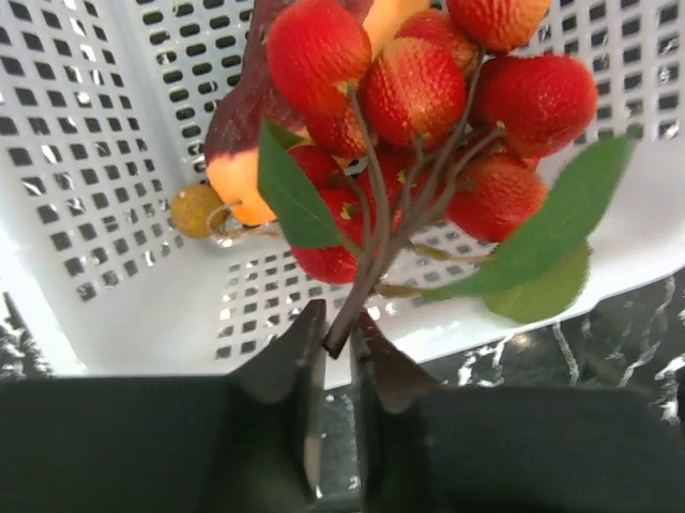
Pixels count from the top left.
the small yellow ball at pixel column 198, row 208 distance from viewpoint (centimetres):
21
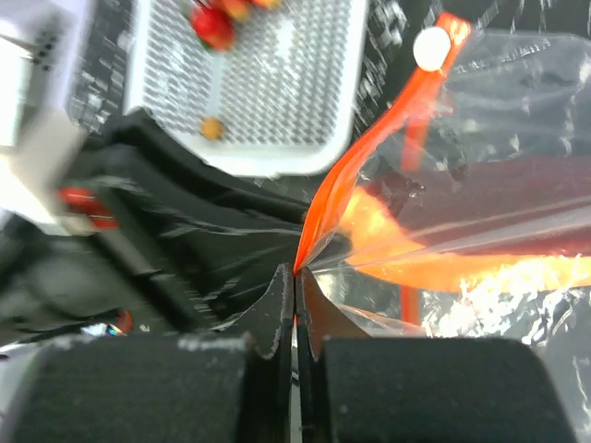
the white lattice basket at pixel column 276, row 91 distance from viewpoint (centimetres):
44
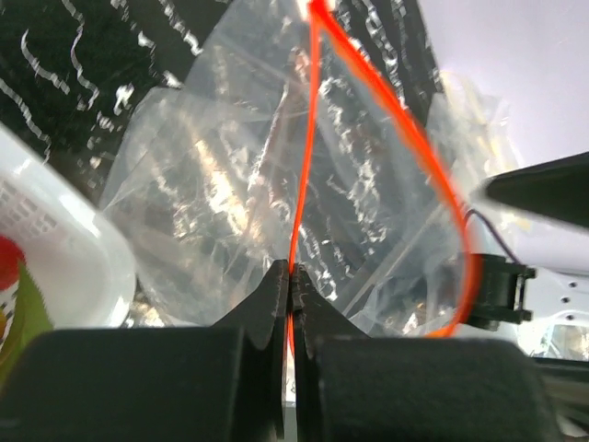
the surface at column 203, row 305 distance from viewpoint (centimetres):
31
